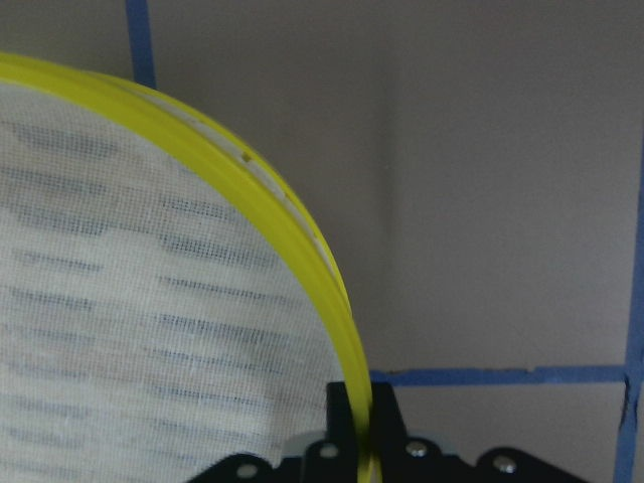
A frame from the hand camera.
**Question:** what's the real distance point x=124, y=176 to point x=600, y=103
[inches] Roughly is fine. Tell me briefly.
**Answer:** Straight-line distance, point x=124, y=176 to point x=600, y=103: 8 inches.

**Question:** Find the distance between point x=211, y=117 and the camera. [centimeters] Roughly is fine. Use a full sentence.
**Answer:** In this image, the depth of point x=211, y=117 is roughly 22 centimeters.

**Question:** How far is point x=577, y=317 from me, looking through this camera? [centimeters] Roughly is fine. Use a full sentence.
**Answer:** The estimated depth of point x=577, y=317 from the camera is 23 centimeters.

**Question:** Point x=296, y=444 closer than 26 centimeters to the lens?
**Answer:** Yes

